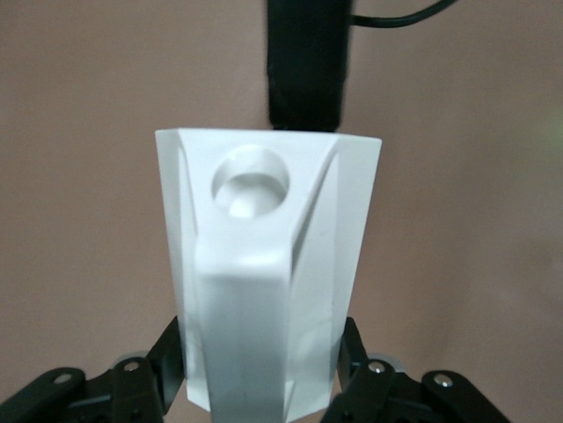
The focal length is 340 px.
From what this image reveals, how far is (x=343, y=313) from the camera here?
0.13m

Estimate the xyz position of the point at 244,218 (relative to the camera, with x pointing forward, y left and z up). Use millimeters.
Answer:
(97, 11, -1)

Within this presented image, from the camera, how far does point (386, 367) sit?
0.11 meters

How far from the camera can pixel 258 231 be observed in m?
0.10

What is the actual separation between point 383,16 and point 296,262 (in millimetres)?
566

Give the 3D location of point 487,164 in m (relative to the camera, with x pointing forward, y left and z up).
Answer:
(0.537, -0.323, 0.081)

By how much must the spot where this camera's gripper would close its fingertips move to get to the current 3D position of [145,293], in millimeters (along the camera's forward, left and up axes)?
(332, 192, -51)

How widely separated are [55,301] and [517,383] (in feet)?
2.32

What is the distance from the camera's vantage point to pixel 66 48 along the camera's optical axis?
503mm

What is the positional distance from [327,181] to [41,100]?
56.4 cm

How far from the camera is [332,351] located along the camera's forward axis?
0.13 metres

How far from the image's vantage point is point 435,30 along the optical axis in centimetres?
54.0

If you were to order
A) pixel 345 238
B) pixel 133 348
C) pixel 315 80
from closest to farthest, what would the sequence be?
1. pixel 345 238
2. pixel 315 80
3. pixel 133 348

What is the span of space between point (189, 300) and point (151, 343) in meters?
0.44

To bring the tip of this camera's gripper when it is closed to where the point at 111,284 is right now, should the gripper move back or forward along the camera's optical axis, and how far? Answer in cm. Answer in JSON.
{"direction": "forward", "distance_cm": 32.9}

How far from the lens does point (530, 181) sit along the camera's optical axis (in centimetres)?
54.1

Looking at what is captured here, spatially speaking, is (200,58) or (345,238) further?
(200,58)

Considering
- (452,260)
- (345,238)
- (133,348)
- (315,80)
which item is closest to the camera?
(345,238)

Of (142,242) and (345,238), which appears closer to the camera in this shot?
(345,238)

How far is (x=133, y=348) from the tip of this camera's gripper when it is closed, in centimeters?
40.9

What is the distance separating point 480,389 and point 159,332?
1.624 ft

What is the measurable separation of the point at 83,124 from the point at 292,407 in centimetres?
52.3

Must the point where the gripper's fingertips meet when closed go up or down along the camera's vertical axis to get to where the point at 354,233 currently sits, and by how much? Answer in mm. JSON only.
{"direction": "up", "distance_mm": 56}

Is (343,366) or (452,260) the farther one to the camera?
(452,260)

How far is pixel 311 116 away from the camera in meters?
0.15

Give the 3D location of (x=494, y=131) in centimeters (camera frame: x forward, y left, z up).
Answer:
(54.0, -33.6, 13.3)

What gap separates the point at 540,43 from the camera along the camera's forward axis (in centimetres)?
55.1
